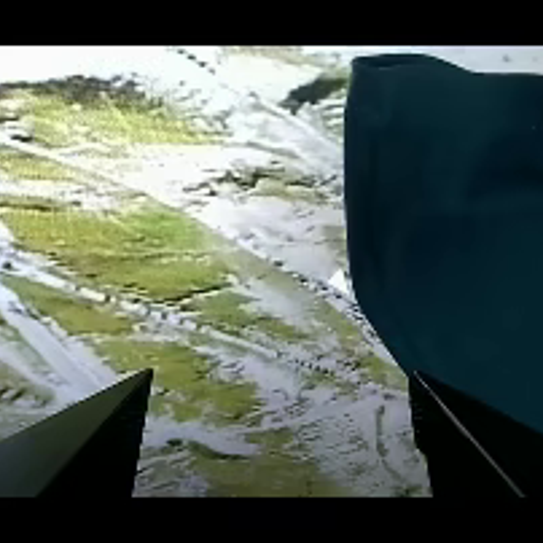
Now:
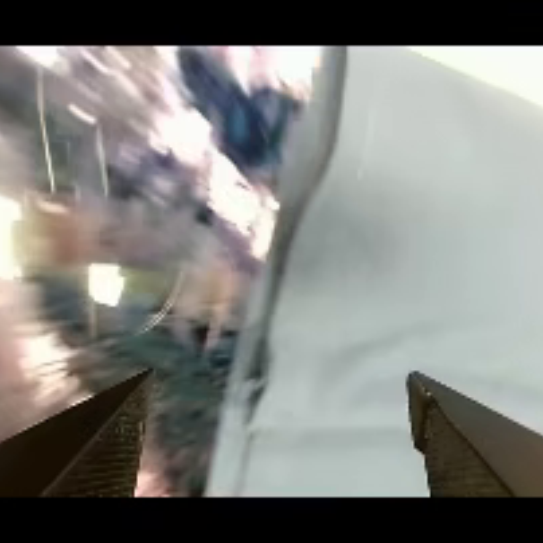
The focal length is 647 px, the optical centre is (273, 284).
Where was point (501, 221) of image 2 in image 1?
out of view
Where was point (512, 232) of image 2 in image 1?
out of view
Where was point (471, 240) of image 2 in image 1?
out of view
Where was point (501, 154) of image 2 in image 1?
out of view
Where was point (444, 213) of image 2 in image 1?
out of view
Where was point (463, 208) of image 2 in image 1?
out of view
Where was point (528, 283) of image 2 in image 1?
out of view
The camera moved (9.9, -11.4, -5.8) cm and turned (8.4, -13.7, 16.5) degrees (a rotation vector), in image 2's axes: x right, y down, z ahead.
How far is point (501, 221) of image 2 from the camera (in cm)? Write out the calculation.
Same point in image 1: out of view, so can't triangulate
Estimated depth ≈ 28.2 cm
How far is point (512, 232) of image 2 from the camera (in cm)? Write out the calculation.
Same point in image 1: out of view, so can't triangulate
Estimated depth ≈ 28.5 cm
